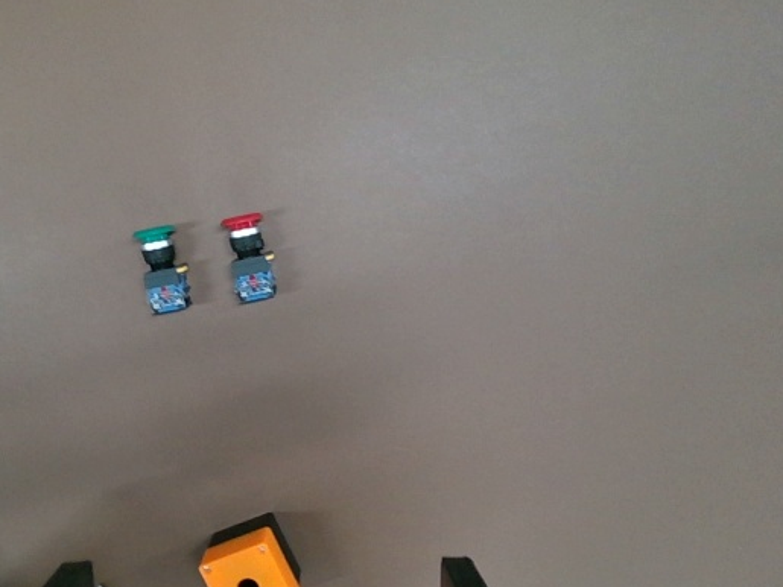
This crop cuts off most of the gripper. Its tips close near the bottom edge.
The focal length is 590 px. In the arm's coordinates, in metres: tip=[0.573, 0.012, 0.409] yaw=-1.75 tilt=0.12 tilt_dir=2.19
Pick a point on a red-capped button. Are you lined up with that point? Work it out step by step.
Red-capped button: pixel (251, 260)
Where the gripper would land: (329, 329)
Offset right in the picture ≈ -0.068 m
Offset up in the picture ≈ 0.067 m
Picture right, in the arm's axes = (cos(yaw), sin(yaw)) = (cos(-1.75), sin(-1.75)) = (-0.178, -0.984)
Picture up, in the arm's axes = (-sin(yaw), cos(yaw)) = (0.984, -0.178)
Move = offset right × picture right + offset up × picture up = -0.068 × (-0.178, -0.984) + 0.067 × (0.984, -0.178) = (0.078, 0.055) m
New position = tip + move = (0.573, 0.012) + (0.078, 0.055) = (0.651, 0.067) m
Length of the move = √(0.078² + 0.055²) = 0.095 m
Lined up (within 0.02 m)? 0.095 ≥ 0.02, so no
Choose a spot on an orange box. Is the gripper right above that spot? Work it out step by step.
Orange box: pixel (251, 572)
Where the gripper would land: (329, 329)
Offset right in the picture ≈ -0.074 m
Offset up in the picture ≈ -0.227 m
Picture right, in the arm's axes = (cos(yaw), sin(yaw)) = (cos(-1.75), sin(-1.75)) = (-0.178, -0.984)
Picture up, in the arm's axes = (-sin(yaw), cos(yaw)) = (0.984, -0.178)
Move = offset right × picture right + offset up × picture up = -0.074 × (-0.178, -0.984) + (-0.227) × (0.984, -0.178) = (-0.210, 0.113) m
New position = tip + move = (0.573, 0.012) + (-0.210, 0.113) = (0.363, 0.125) m
Length of the move = √((-0.210)² + 0.113²) = 0.238 m
Lined up (within 0.02 m)? 0.238 ≥ 0.02, so no
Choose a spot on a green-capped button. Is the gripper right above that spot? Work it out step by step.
Green-capped button: pixel (163, 268)
Where the gripper would land: (329, 329)
Offset right in the picture ≈ -0.153 m
Offset up in the picture ≈ 0.061 m
Picture right, in the arm's axes = (cos(yaw), sin(yaw)) = (cos(-1.75), sin(-1.75)) = (-0.178, -0.984)
Picture up, in the arm's axes = (-sin(yaw), cos(yaw)) = (0.984, -0.178)
Move = offset right × picture right + offset up × picture up = -0.153 × (-0.178, -0.984) + 0.061 × (0.984, -0.178) = (0.087, 0.140) m
New position = tip + move = (0.573, 0.012) + (0.087, 0.140) = (0.660, 0.152) m
Length of the move = √(0.087² + 0.140²) = 0.165 m
Lined up (within 0.02 m)? 0.165 ≥ 0.02, so no
